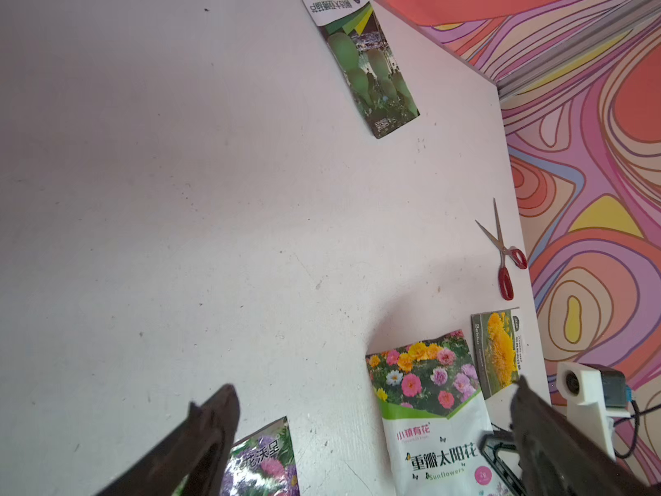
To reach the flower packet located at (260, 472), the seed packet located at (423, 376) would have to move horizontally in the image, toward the left.
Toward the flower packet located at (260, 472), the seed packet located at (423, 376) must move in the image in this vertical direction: down.
